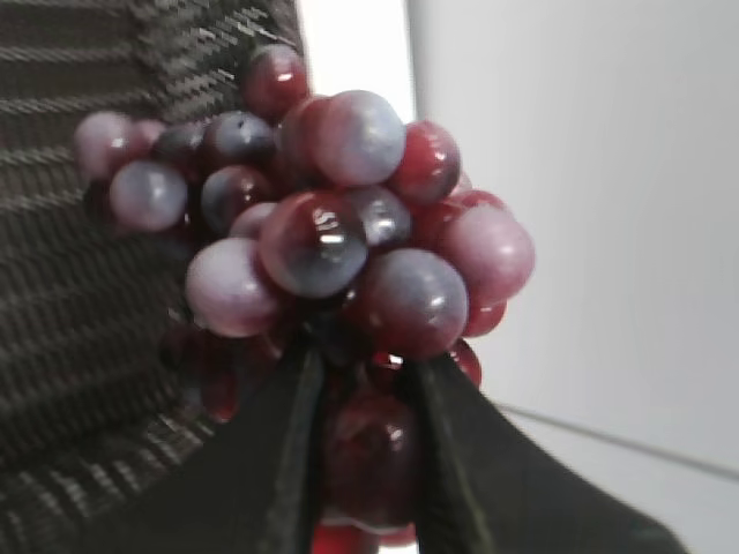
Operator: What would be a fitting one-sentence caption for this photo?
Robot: A gripper closes in on a bunch of shiny red and purple grapes.
Operator: Work out how far the grape near (335, 241) is from the camera's viewpoint. Give it in m.
Robot: 0.096
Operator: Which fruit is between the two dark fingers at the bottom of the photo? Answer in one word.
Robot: Grapes
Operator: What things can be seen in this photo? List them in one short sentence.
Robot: There is a bunch of grapes, two dark gripper fingers, a dark ribbed woven surface and a plain pale surface.
Operator: How far is the spot at (82, 343) located from the grape near (335, 241) in m?
Robot: 0.194
